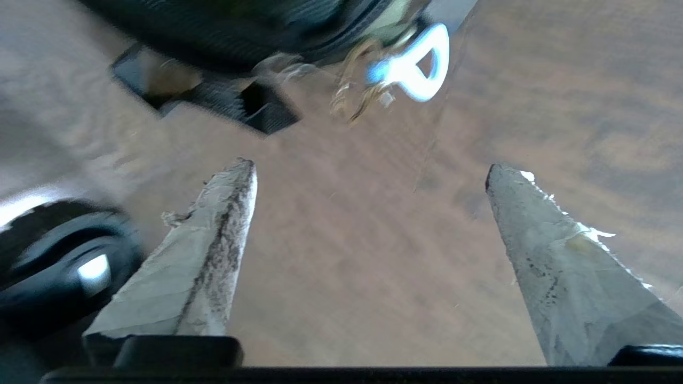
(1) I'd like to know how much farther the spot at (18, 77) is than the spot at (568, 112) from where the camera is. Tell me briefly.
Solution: 22.9 centimetres.
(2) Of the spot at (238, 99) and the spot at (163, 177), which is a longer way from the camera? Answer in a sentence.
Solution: My answer is the spot at (163, 177).
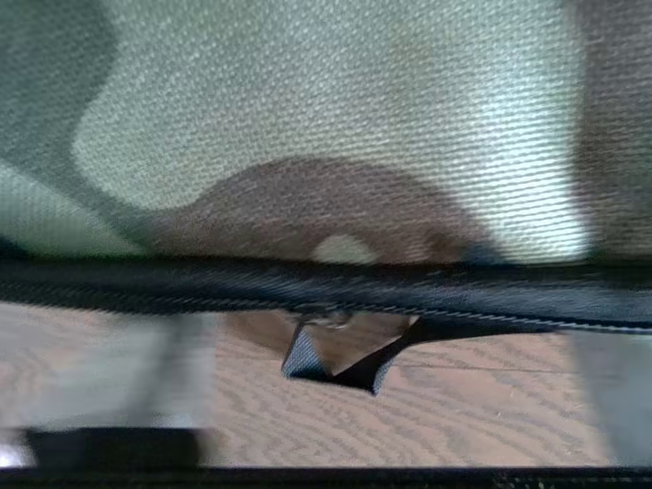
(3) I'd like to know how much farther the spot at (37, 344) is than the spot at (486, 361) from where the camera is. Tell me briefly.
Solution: 14.4 centimetres.
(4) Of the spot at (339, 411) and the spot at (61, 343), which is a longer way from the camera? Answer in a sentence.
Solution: My answer is the spot at (61, 343).
